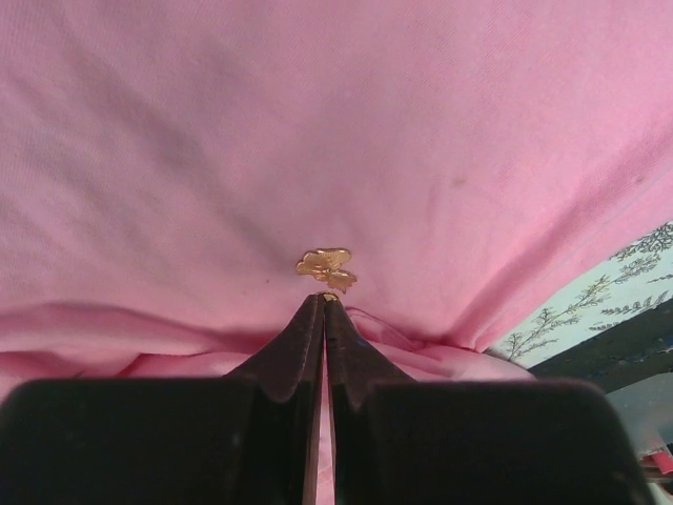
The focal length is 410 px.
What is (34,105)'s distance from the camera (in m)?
0.097

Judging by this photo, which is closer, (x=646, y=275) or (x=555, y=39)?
(x=555, y=39)

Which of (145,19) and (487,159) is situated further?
(487,159)

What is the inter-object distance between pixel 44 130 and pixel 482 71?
113mm

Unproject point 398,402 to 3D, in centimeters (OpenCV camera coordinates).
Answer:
(0.6, 1.2, 3.3)

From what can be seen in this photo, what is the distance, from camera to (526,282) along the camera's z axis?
0.598ft

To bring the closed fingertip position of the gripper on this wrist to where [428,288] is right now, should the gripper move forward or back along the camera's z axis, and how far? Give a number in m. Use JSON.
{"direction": "forward", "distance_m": 0.035}

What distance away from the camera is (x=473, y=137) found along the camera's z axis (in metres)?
0.124

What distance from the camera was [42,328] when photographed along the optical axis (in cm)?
15.1

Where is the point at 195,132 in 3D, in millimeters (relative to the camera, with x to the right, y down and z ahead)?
(-36, -33, 110)

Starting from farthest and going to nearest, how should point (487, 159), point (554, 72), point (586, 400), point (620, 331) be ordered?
point (620, 331), point (487, 159), point (554, 72), point (586, 400)

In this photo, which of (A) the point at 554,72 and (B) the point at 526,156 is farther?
(B) the point at 526,156

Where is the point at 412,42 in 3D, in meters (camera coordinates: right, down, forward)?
(0.021, -0.052, 0.100)

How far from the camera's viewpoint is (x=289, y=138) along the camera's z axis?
0.380 ft

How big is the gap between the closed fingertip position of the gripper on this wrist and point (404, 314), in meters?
0.063

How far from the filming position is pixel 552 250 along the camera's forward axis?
16.8cm

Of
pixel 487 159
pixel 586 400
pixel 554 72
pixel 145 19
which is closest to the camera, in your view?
pixel 586 400

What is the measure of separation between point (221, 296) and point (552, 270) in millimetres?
143

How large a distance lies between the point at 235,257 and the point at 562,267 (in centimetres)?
14.1

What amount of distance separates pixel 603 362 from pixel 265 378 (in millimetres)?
310

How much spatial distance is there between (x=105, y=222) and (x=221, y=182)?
0.040 meters

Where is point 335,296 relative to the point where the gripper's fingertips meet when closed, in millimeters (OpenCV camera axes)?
(5, -1, 29)

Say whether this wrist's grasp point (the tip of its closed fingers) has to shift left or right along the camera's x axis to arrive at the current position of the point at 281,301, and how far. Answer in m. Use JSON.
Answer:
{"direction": "left", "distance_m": 0.019}

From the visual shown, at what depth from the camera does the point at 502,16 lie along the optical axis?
0.098 metres

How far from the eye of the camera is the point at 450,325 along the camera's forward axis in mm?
212

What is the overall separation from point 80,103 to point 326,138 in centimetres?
6.3

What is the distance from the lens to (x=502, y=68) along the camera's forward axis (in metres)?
0.108
